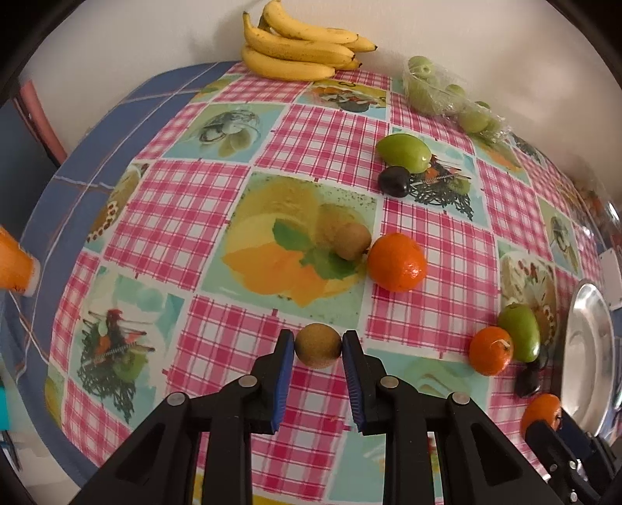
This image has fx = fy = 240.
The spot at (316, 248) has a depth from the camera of 17.7 cm.
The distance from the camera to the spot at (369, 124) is 24.0 cm.
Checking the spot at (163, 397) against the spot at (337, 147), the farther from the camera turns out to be the spot at (337, 147).
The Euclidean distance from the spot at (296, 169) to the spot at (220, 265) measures 11.0 cm.
